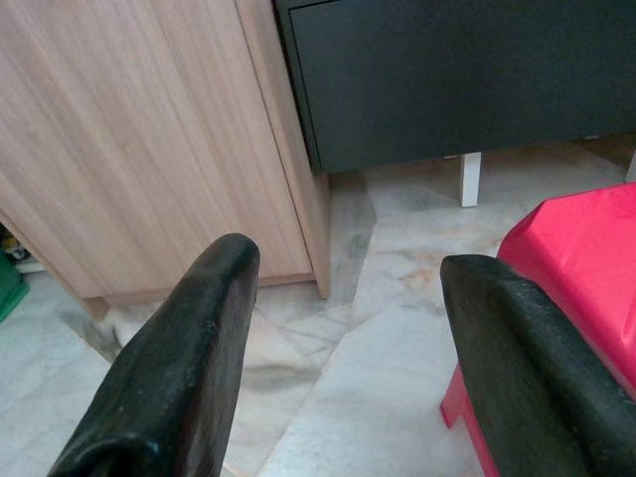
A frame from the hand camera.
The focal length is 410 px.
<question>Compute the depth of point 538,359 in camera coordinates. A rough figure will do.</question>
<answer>Somewhere near 6 cm.</answer>
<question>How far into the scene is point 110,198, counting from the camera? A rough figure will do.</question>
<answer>About 71 cm from the camera.</answer>
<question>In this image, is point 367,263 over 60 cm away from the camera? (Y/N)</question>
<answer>Y</answer>
